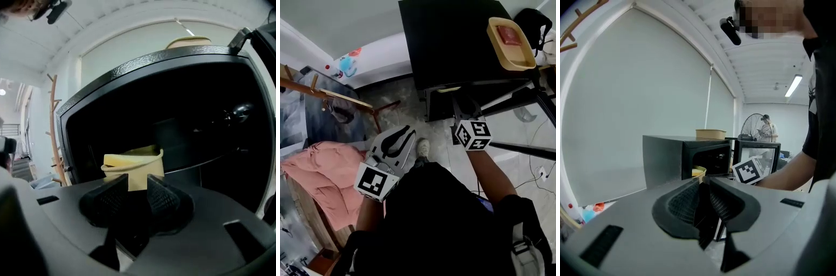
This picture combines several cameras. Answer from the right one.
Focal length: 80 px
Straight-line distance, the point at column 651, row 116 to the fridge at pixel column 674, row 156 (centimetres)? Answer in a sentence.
The vector from the point at column 651, row 116 to the fridge at pixel column 674, row 156 has a length of 71.2 centimetres.
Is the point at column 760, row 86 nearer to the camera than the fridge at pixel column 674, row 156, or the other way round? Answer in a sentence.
Of the fridge at pixel column 674, row 156 and the point at column 760, row 86, the one in front from the camera's view is the fridge at pixel column 674, row 156.
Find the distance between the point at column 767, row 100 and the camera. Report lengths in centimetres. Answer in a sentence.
The point at column 767, row 100 lies at roughly 254.3 centimetres from the camera.
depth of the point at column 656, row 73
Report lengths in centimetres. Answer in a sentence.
The distance from the camera to the point at column 656, row 73 is 66.8 centimetres.
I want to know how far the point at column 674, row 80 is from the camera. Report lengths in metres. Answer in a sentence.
In this image, the depth of the point at column 674, row 80 is roughly 0.857 metres.
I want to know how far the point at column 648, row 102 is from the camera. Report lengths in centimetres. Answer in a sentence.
The camera sees the point at column 648, row 102 at a depth of 68.2 centimetres.
